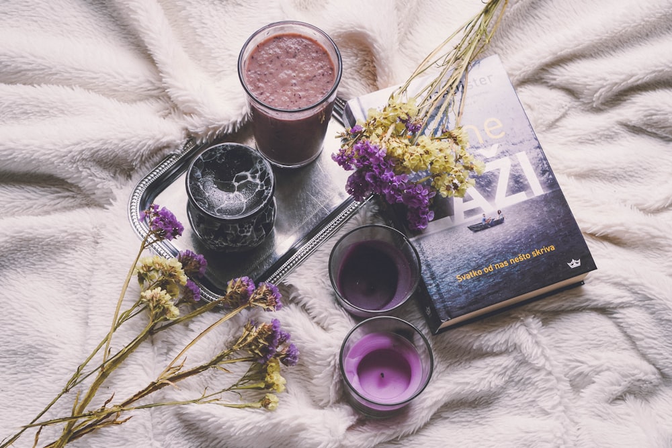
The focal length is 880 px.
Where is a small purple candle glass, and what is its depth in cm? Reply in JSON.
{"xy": [385, 365], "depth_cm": 75.9}
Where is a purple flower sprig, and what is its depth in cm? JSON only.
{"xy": [384, 181], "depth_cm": 68.9}
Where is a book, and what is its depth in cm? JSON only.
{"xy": [492, 212], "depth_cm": 76.3}
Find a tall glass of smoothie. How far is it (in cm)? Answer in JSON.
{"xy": [290, 90], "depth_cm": 73.0}
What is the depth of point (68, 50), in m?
0.784
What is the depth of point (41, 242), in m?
0.762
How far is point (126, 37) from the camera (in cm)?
80.2
